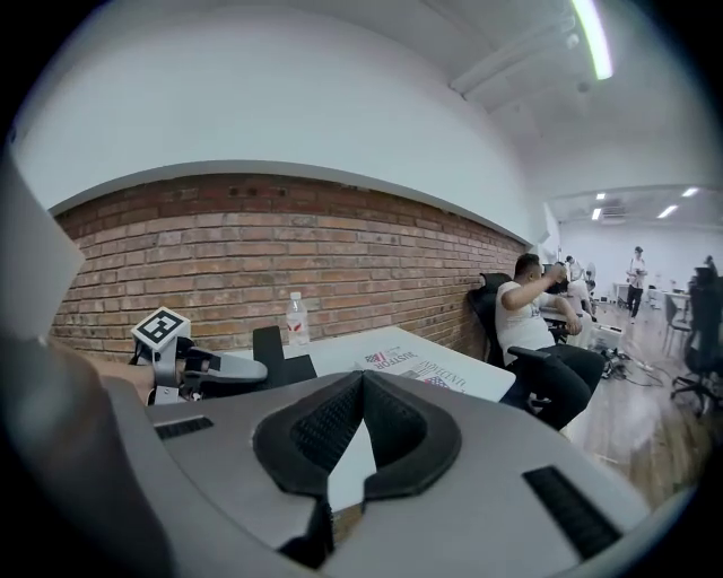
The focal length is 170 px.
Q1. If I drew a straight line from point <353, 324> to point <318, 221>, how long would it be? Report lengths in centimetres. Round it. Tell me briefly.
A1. The distance from point <353, 324> to point <318, 221> is 49 cm.

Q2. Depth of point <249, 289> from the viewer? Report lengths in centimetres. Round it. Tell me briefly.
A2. Seen from the camera, point <249, 289> lies at a depth of 59 cm.

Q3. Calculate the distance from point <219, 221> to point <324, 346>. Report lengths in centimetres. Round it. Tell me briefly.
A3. The actual distance between point <219, 221> and point <324, 346> is close to 64 cm.

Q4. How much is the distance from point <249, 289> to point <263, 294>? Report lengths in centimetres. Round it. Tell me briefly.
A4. The distance separating point <249, 289> and point <263, 294> is roughly 6 cm.

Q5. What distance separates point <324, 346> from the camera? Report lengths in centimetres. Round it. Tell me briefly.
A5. The camera sees point <324, 346> at a depth of 66 cm.

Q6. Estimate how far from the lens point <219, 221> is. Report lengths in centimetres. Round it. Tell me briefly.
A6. From the lens, point <219, 221> is about 52 cm away.

